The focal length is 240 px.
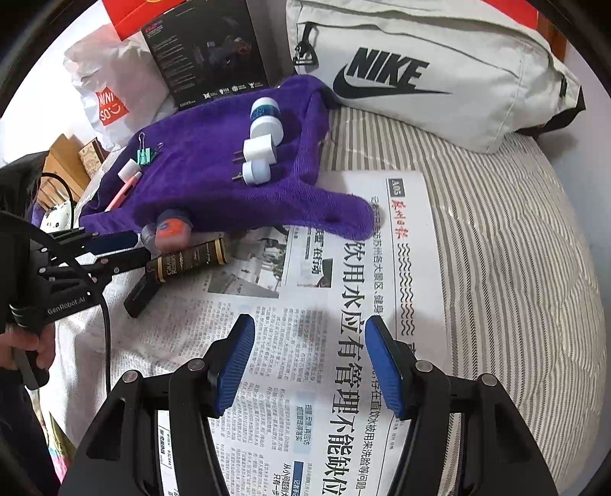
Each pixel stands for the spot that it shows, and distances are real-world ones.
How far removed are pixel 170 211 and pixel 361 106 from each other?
0.252 m

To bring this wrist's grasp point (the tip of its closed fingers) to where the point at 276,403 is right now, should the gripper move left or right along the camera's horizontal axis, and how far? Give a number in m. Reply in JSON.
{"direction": "left", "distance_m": 0.022}

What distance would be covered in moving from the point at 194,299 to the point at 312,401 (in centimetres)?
11.8

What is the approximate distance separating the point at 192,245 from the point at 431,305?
0.202 meters

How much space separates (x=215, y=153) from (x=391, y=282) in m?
0.245

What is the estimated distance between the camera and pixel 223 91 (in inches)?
13.31

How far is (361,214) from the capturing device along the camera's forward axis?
0.159 m

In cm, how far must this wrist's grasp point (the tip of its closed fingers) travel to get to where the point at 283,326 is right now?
3.1

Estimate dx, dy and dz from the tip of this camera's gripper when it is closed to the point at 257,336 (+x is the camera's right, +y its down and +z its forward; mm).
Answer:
(-37, 16, 21)

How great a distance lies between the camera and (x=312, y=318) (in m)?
0.152

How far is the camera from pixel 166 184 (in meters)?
0.242

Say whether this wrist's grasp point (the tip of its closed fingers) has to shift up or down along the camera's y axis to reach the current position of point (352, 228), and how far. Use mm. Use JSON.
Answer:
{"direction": "up", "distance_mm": 59}

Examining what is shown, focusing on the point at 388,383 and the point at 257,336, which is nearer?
the point at 388,383

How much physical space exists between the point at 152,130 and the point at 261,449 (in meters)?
0.462

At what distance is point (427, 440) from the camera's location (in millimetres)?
43

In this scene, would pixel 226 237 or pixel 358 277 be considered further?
pixel 226 237

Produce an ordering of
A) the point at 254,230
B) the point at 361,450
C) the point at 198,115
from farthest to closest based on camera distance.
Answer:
1. the point at 198,115
2. the point at 254,230
3. the point at 361,450

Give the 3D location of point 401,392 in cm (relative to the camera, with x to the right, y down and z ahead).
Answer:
(3.1, 4.5, 6.7)

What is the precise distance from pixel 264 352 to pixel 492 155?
329mm

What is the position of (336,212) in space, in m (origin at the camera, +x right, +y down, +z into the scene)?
(0.017, -0.032, 0.158)

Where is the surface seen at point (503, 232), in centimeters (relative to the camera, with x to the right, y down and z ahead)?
(17.6, -2.5, 16.0)

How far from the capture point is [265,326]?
0.154 metres

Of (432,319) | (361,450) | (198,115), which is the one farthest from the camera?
(198,115)

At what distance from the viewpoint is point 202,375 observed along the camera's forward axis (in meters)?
0.070

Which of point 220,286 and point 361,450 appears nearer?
point 361,450

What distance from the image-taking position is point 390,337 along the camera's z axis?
0.311ft

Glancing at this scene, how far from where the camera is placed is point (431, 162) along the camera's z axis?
0.676 ft
